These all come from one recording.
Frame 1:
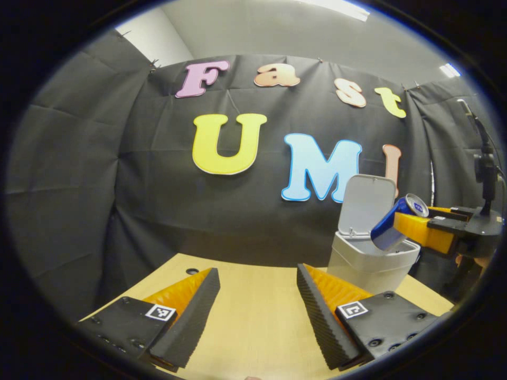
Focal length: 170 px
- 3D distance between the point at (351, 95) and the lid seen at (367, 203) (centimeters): 78
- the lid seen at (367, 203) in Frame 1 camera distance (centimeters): 46
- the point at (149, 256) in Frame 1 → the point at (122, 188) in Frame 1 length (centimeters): 47
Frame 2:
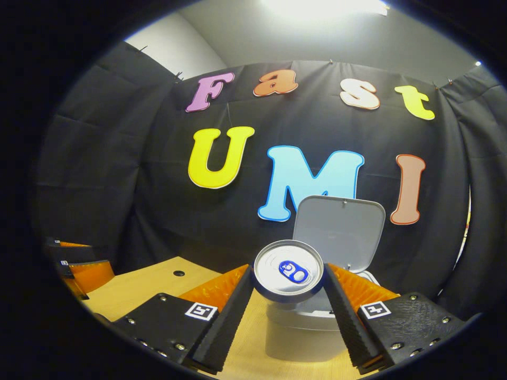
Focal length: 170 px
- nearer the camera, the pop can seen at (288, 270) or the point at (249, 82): pop can seen at (288, 270)
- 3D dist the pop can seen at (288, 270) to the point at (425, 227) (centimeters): 68
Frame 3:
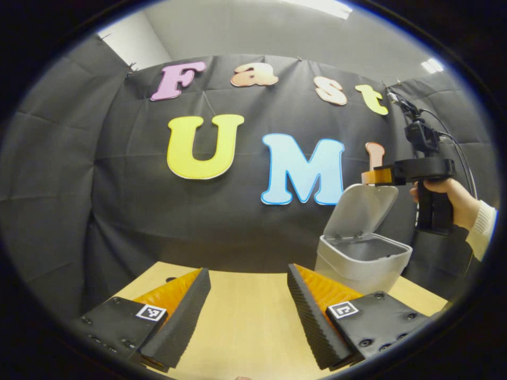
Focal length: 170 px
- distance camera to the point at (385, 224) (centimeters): 74
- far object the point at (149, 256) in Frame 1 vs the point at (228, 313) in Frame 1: point at (149, 256) in Frame 1
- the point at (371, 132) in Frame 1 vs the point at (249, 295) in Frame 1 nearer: point at (249, 295) in Frame 1
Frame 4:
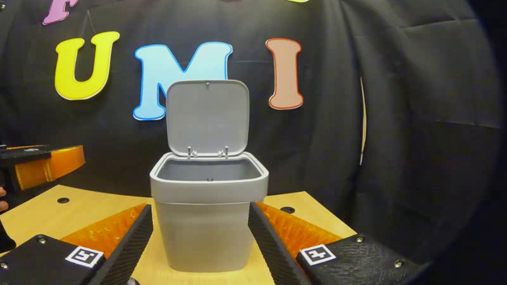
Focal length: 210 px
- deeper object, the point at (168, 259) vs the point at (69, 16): point at (69, 16)
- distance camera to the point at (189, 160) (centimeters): 45
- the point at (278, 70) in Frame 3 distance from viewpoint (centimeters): 76
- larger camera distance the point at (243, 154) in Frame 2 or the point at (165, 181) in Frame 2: point at (165, 181) in Frame 2
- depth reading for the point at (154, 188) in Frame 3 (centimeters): 67
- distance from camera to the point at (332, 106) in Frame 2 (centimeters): 54
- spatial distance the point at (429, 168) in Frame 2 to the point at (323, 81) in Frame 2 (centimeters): 64
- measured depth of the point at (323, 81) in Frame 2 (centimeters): 57
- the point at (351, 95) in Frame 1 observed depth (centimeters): 73
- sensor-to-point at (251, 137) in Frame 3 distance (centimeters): 71
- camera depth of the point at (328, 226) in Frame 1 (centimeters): 72
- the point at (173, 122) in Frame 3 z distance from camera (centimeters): 69
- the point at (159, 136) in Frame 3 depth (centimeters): 69
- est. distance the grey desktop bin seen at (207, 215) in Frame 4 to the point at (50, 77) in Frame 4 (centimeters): 84
